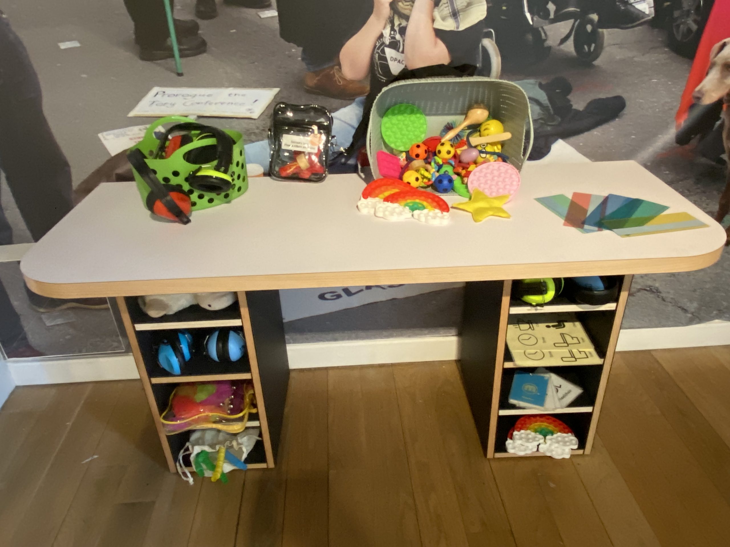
the grey storage basket at (455, 108) z-depth: 183 cm.
point (153, 0) observed depth: 179 cm.
point (364, 351) z distance from camera: 229 cm.
Euclidean distance the printed card in cubby at (549, 341) to the grey storage basket at (455, 108): 64 cm.
